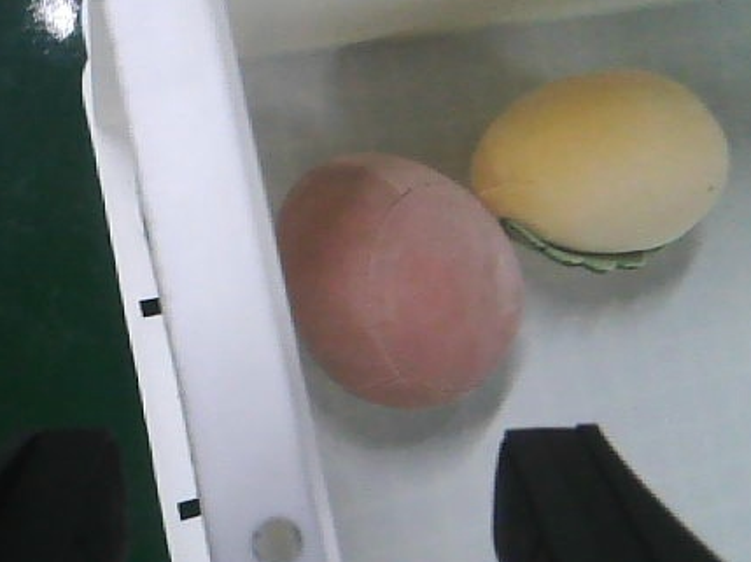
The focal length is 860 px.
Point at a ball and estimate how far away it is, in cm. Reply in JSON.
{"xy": [405, 284], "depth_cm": 24.6}
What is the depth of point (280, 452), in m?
0.10
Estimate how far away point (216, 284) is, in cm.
10.8
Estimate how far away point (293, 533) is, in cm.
10.4
